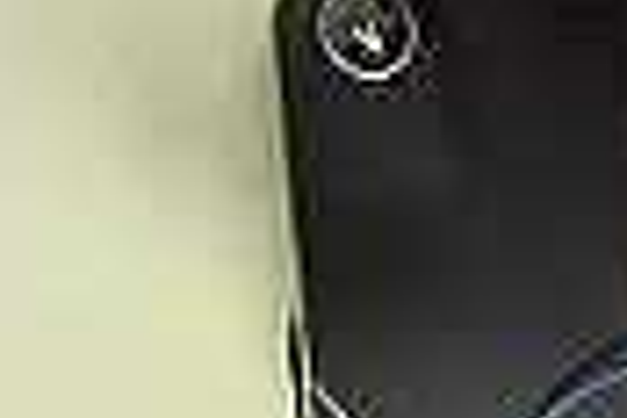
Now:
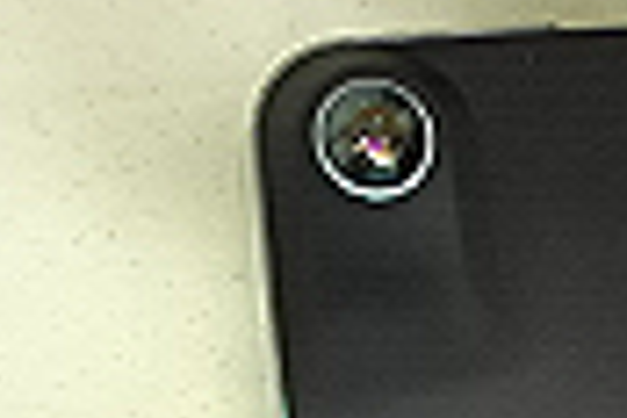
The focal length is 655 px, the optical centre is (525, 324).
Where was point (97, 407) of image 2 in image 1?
[127, 293]
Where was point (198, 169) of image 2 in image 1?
[213, 84]
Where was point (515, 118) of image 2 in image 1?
[483, 17]
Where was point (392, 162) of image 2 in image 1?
[381, 47]
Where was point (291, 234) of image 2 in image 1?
[302, 102]
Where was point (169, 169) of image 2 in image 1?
[188, 84]
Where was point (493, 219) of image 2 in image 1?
[464, 99]
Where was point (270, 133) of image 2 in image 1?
[285, 20]
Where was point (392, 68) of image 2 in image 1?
out of view
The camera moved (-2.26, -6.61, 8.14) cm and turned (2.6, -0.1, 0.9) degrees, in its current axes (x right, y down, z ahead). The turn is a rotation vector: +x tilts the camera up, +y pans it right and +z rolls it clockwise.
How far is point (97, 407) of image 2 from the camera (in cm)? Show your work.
Same point in image 1: (127, 293)
Lens distortion: small
Corrected for the turn = (127, 293) rotated by (-2.6, 0.1, -0.9) degrees = (129, 329)
Disparity in y = 329 - 407 = -78 px
Pixels from centre = 329 - 324 = 5 px
Depth = (focal length · move down - pixels from centre · move ahead) / disparity = (655 · (-6.61) - 5 · 8.14) / (-78) = (-4329.55 - 40.7) / (-78) = -4370.25 / (-78) = 56.0 cm
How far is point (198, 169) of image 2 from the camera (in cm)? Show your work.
Same point in image 1: (213, 84)
Lens distortion: small
Corrected for the turn = (213, 84) rotated by (-2.6, 0.1, -0.9) degrees = (216, 122)
Disparity in y = 122 - 169 = -47 px
Pixels from centre = 122 - 324 = -202 px
Depth = (focal length · move down - pixels from centre · move ahead) / disparity = (655 · (-6.61) - (-202) · 8.14) / (-47) = (-4329.55 - (-1644.28)) / (-47) = -2685.27 / (-47) = 57.1 cm
